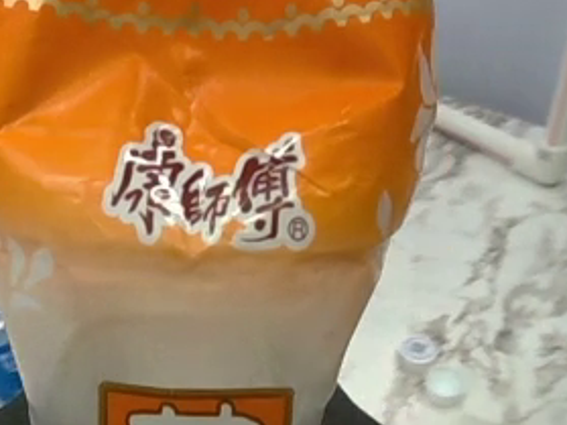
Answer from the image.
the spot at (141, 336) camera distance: 8 centimeters
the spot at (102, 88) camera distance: 7 centimeters
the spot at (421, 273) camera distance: 71 centimeters
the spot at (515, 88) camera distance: 92 centimeters
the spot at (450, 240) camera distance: 74 centimeters
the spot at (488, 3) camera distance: 88 centimeters
